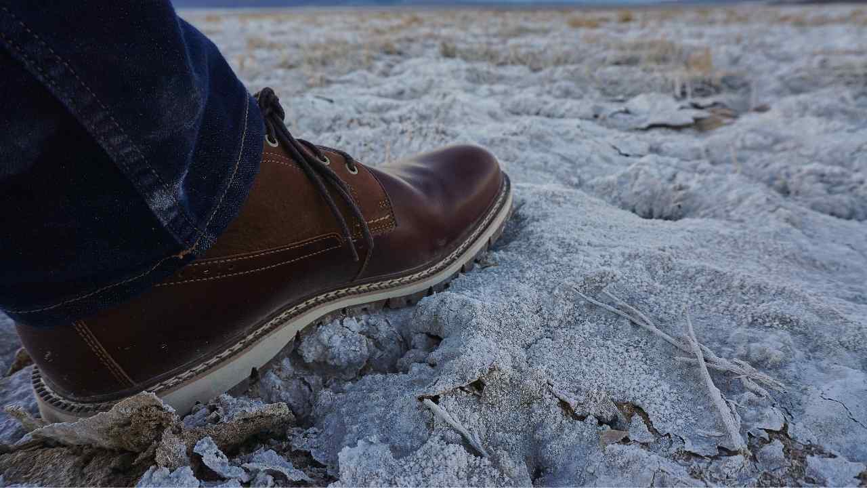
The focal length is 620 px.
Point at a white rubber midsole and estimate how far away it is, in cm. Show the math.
Location: (286, 334)
Edges: (50, 421), (508, 213)
Span in pixels = √((508 - 50)² + (421 - 213)²) = 503 px
Actual span ≈ 27.8 cm
Depth = focal length × actual span / span in pixels = 620 × 27.8 / 503 = 34.3 cm
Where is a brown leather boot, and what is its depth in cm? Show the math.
Location: (281, 272)
Edges: (38, 394), (496, 161)
Span in pixels = √((496 - 38)² + (394 - 161)²) = 514 px
Actual span ≈ 28.3 cm
Depth = focal length × actual span / span in pixels = 620 × 28.3 / 514 = 34.1 cm
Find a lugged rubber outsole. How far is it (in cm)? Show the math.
Location: (293, 323)
Edges: (47, 420), (504, 226)
Span in pixels = √((504 - 47)² + (420 - 226)²) = 496 px
Actual span ≈ 28.9 cm
Depth = focal length × actual span / span in pixels = 620 × 28.9 / 496 = 36.1 cm
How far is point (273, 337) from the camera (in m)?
0.35
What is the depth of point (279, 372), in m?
0.36
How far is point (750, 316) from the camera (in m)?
0.37
